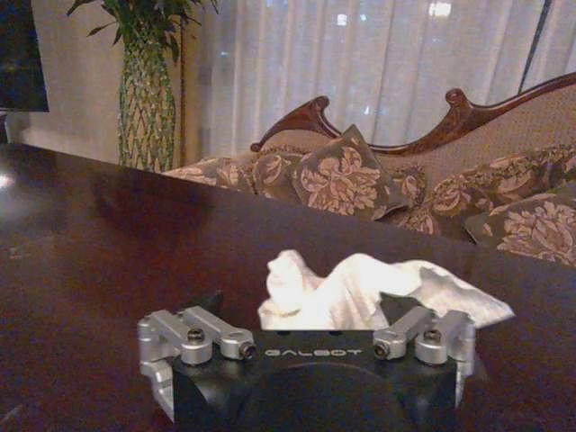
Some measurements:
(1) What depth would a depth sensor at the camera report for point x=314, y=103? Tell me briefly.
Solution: Roughly 1.67 m.
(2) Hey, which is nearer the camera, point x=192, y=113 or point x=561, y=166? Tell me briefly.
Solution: Point x=561, y=166 is closer to the camera.
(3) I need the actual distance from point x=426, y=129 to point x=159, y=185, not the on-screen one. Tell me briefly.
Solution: 1.95 m
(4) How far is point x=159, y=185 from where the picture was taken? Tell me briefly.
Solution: Looks like 0.45 m.
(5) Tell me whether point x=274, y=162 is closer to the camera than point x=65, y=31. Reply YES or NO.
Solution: YES
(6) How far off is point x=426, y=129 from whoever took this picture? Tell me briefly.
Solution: Looks like 2.06 m.
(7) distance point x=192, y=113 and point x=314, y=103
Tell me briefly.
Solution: The distance is about 1.27 m.
